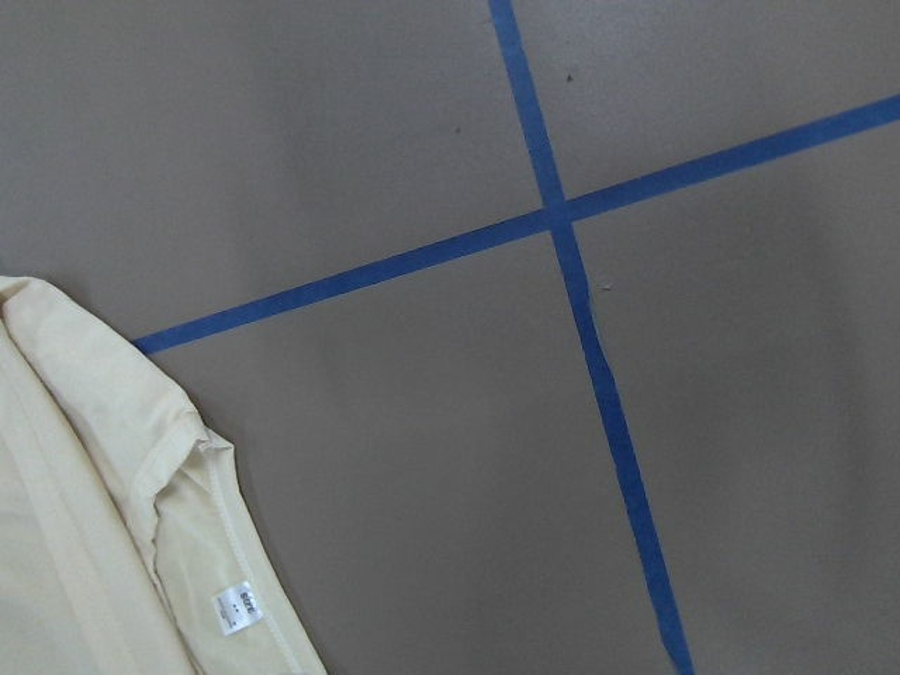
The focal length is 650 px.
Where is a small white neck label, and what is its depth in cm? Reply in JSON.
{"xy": [235, 605], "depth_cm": 32.5}
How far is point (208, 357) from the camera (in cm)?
33.1
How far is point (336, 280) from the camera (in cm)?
31.5
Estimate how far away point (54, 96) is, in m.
0.353
